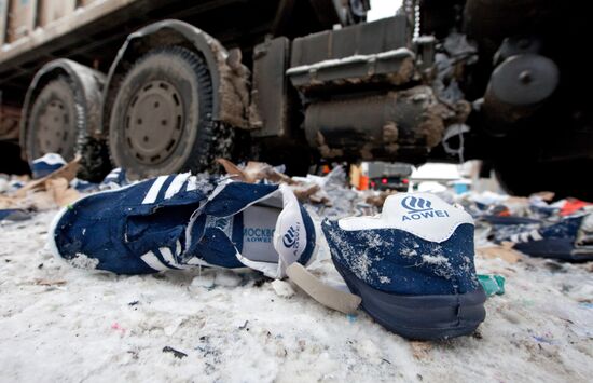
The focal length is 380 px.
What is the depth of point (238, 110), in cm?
287.6
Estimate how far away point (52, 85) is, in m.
4.084
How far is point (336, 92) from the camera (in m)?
2.795
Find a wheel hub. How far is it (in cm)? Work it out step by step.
Position in the image: (154, 122)
Edge pixels: (147, 163), (161, 81)
Span in pixels = √((161 − 147)² + (163 − 81)²) = 83 px
True span ≈ 65.3 cm
Depth = focal length × true span / span in pixels = 380 × 65.3 / 83 = 299.0 cm
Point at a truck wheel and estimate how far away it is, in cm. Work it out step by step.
Position in the image: (165, 115)
Edge pixels: (154, 175), (177, 46)
Span in pixels = √((177 − 154)² + (175 − 46)²) = 131 px
True span ≈ 101.0 cm
Depth = focal length × true span / span in pixels = 380 × 101.0 / 131 = 293.0 cm
